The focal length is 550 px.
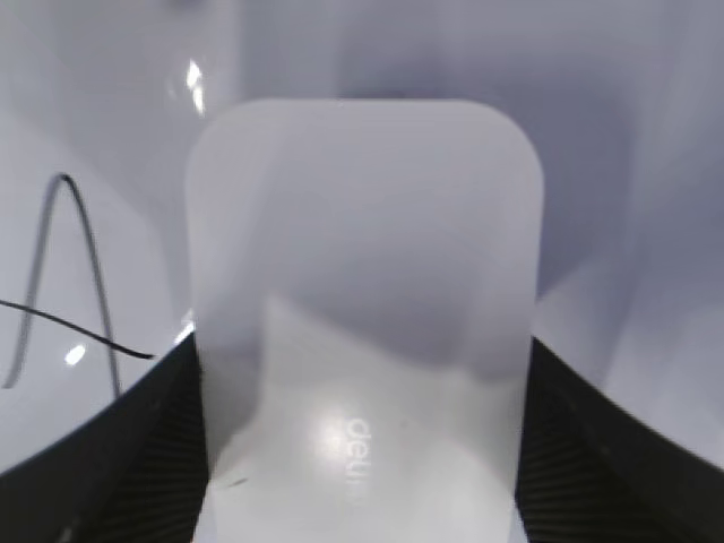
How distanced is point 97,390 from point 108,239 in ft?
0.184

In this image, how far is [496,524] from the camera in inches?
4.22

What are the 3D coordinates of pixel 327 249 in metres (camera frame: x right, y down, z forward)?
(-0.007, 0.000, 0.098)

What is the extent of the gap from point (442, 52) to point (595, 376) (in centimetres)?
9.2

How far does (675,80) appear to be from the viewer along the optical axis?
12.0cm

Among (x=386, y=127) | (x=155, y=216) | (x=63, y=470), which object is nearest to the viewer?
(x=63, y=470)

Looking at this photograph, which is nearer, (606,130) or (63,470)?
(63,470)

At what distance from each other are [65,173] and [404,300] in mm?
115

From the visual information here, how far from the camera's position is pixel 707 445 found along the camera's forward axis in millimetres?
147

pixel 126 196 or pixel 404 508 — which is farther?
pixel 126 196

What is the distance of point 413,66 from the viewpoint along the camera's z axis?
129 millimetres

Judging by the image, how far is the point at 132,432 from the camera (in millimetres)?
81

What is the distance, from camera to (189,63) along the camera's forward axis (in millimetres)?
141

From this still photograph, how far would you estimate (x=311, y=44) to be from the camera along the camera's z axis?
132 millimetres

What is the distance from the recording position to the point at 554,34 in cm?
12.1

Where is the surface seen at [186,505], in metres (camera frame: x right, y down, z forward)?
(-0.031, 0.044, 0.096)

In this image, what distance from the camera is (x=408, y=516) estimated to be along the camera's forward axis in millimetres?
106

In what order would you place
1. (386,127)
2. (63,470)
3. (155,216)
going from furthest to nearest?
1. (155,216)
2. (386,127)
3. (63,470)

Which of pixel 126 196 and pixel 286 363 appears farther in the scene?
pixel 126 196

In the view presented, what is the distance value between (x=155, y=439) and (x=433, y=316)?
0.162 ft

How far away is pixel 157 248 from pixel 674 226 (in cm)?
13.5

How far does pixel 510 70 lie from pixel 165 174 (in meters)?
0.093

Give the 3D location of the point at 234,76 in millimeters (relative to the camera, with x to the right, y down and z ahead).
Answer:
(-32, -44, 139)
